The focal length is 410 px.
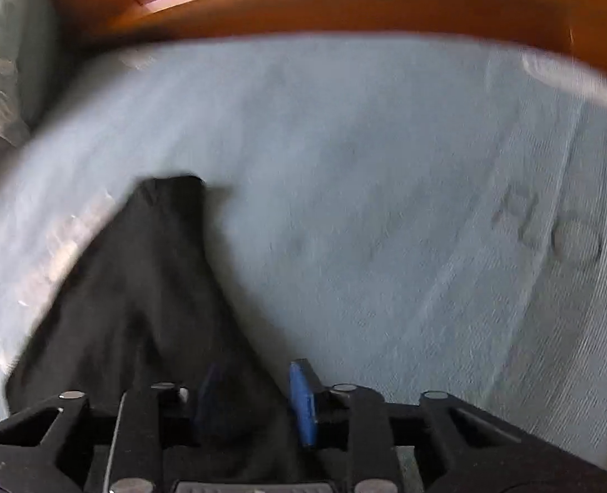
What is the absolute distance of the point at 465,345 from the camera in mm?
134

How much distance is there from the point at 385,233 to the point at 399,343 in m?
0.05

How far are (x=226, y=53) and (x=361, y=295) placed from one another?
266mm

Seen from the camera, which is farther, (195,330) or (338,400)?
(195,330)

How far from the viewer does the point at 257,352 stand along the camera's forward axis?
0.545ft

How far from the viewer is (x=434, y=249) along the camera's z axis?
0.518ft

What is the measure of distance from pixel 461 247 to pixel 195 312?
114mm

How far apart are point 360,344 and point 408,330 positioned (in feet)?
0.06

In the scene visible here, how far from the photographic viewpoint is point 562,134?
15.4 centimetres

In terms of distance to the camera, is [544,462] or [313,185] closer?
[544,462]

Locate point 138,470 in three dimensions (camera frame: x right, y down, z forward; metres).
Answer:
(-0.026, 0.037, 0.057)

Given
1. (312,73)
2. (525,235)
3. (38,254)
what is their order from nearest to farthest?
(525,235), (312,73), (38,254)

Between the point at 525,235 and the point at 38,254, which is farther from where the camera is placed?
the point at 38,254

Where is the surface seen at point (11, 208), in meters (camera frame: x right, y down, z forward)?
(-0.351, -0.053, 0.414)

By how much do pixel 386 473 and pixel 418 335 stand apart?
8.8cm

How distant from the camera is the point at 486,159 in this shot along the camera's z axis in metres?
0.17

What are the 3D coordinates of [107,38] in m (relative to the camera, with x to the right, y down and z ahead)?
(-0.289, -0.327, 0.529)

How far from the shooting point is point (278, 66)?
0.28 m

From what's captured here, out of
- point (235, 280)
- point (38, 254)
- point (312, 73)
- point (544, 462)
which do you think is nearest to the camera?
point (544, 462)

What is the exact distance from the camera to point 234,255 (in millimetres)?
200

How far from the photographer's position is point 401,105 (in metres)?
0.20

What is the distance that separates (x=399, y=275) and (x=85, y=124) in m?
0.41

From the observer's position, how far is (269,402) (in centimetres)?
14.2
